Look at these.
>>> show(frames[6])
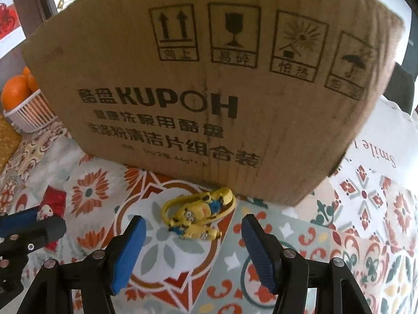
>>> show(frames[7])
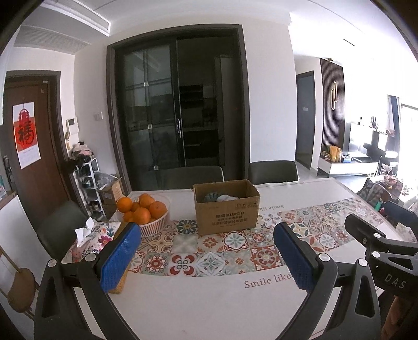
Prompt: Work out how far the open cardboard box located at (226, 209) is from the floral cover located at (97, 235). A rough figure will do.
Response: 44 cm

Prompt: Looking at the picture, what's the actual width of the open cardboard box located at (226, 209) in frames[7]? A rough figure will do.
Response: 23 cm

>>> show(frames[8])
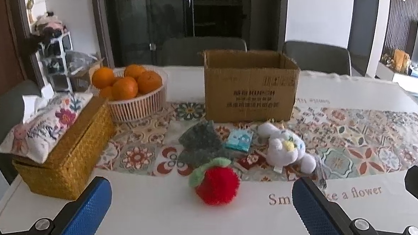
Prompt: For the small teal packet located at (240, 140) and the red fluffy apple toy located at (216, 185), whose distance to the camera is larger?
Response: the small teal packet

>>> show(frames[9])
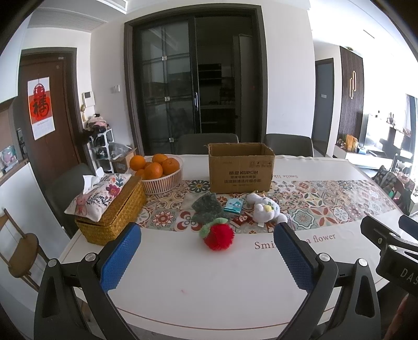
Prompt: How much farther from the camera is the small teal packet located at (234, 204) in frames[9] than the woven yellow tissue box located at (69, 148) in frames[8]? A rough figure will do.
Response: 13 cm

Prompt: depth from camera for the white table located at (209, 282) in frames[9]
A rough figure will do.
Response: 31 cm

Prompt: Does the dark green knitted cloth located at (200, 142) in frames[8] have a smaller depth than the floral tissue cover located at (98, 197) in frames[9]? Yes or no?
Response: no

